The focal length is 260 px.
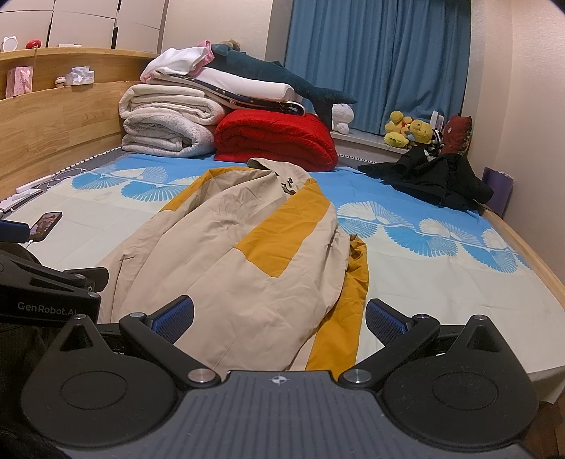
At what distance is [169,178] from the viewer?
0.929 metres

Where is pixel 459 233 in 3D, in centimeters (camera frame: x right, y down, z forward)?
(65.8, -1.0, 79.9)

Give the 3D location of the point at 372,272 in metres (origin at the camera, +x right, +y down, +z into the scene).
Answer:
(0.204, 0.080, 0.550)

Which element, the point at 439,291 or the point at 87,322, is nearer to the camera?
the point at 87,322

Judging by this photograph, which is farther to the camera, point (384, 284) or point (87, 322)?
point (384, 284)

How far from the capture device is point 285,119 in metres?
1.102

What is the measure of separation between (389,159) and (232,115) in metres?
1.014

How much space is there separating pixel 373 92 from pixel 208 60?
1.456 meters

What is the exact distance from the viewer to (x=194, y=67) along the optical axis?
110.7cm

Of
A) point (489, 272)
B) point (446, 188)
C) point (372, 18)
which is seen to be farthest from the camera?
point (372, 18)

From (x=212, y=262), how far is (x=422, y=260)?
1.689 ft

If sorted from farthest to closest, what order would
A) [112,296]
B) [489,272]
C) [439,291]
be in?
[489,272], [439,291], [112,296]

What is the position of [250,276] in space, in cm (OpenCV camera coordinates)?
(-4.5, 6.4, 41.5)

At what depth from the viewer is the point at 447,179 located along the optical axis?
3.470 ft

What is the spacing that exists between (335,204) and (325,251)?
412mm

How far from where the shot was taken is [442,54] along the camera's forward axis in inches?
63.40

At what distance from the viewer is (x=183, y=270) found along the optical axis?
0.406 metres

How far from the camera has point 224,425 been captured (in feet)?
0.131

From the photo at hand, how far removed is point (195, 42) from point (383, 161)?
4.978 ft

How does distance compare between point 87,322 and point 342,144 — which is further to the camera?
point 342,144

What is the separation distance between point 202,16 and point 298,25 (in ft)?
2.878

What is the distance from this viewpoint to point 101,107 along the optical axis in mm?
1033

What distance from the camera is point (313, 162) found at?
45.43 inches
